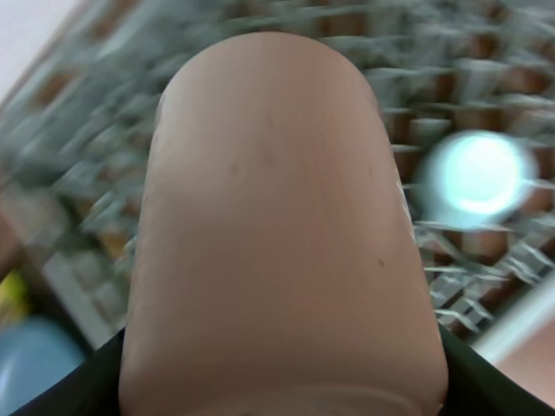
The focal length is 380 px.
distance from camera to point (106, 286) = 15 inches
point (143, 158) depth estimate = 17 inches
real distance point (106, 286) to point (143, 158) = 6 inches
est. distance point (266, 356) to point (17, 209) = 16 inches
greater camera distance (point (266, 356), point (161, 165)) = Point (161, 165)
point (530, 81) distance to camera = 12 inches
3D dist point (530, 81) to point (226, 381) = 14 inches
